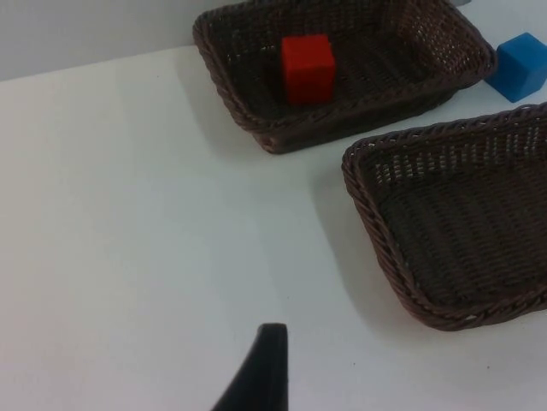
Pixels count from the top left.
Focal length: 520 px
To slide the blue cube seen at column 521, row 74 horizontally in the image until it touches the red cube seen at column 308, row 59, which way does the blue cube seen at column 521, row 74 move, left or right?
left
With pixel columns counted from the left edge, is the centre column minus the blue cube seen at column 521, row 74's column negative or positive?
negative
